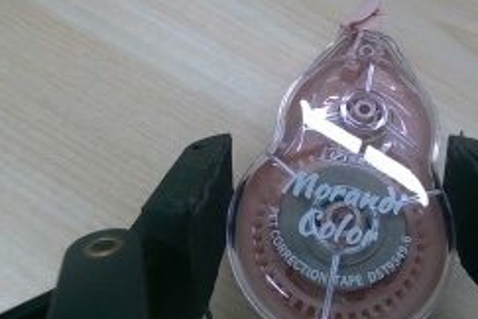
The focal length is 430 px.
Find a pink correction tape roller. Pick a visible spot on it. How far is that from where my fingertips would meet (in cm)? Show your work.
Where the fingertips would meet: at (336, 162), depth: about 11.2 cm
Pink correction tape roller: at (341, 239), depth: about 7.8 cm
Ahead = object depth - fingertip depth = 7.8 - 11.2 = -3.4 cm
Right of the fingertips: about -0.2 cm
Down from the fingertips: about 1.2 cm
Distance = sqrt(ahead^2 + right^2 + down^2) = sqrt((-3.4)^2 + (-0.2)^2 + 1.2^2) = 3.6 cm
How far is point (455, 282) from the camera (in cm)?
11.5
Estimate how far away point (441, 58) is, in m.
0.149
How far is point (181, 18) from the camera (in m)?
0.148
